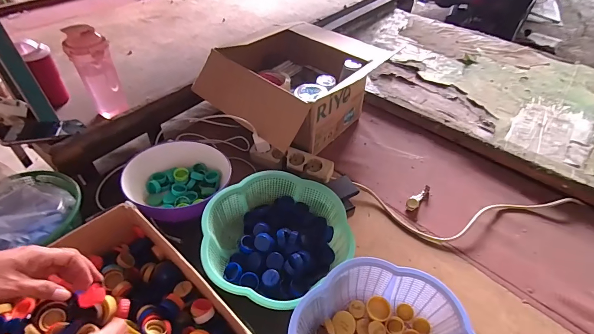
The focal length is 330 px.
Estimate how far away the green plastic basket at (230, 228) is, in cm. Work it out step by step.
Edge pixels: (200, 246), (355, 245)
Real size ≈ 28.5 cm
Apparent size = √((355 − 200)² + (246 − 245)²) = 155 px
Depth = focal length × real size / apparent size = 330 × 28.5 / 155 = 60.7 cm
